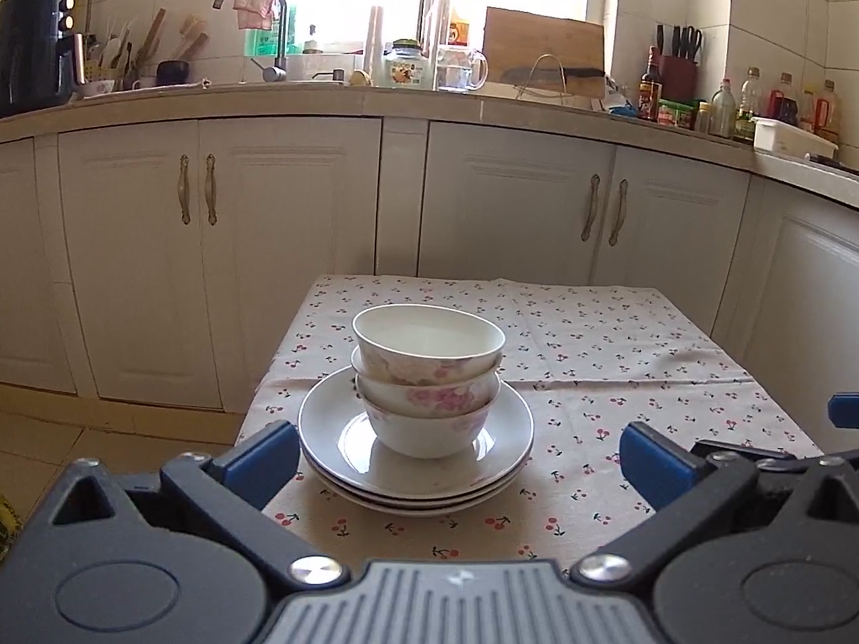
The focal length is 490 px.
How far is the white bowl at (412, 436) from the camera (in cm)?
34.7
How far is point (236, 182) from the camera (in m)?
0.869
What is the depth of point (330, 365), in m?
0.506
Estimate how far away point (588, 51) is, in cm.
123.7
